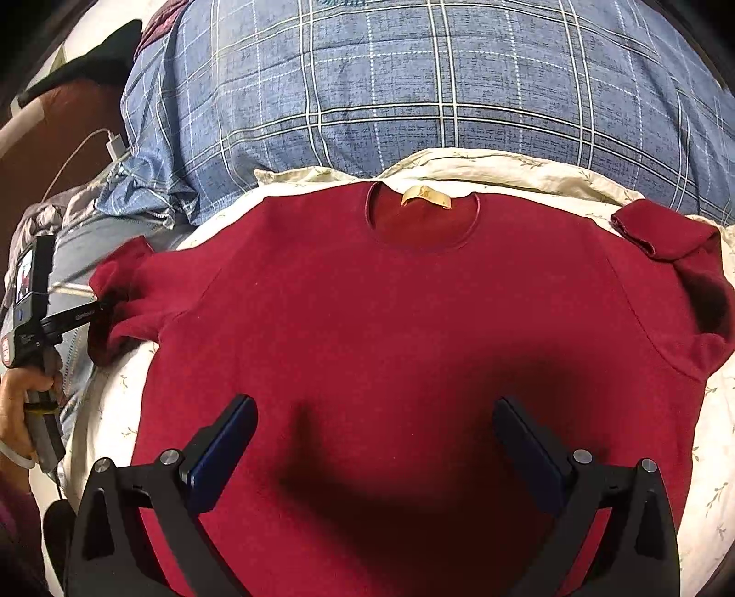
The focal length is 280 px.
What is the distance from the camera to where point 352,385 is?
0.134 metres

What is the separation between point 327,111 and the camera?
0.257 meters

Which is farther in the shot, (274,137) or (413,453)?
(274,137)

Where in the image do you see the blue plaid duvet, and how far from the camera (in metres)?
(413,92), 0.225 metres

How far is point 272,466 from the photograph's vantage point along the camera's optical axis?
115 millimetres

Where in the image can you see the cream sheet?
(707, 459)

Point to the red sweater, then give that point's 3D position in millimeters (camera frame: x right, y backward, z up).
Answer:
[413,322], at (22, -150, -6)

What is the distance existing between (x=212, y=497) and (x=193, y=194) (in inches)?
17.99

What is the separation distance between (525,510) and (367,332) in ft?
0.396

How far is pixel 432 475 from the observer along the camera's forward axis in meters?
0.104

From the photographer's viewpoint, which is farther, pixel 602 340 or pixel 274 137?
pixel 274 137

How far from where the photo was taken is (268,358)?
149 mm

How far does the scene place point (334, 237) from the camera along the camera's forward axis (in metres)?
0.215

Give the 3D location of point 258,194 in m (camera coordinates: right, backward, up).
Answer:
(-0.135, -0.298, 0.140)

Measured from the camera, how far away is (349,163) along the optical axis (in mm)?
295

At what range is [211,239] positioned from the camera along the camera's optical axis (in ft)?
0.843

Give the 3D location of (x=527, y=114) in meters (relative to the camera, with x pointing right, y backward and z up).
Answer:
(0.159, -0.202, 0.202)

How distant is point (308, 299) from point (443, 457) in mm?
119

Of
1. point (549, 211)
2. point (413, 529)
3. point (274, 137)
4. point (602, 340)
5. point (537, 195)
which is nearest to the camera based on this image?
point (413, 529)

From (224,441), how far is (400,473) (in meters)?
0.073
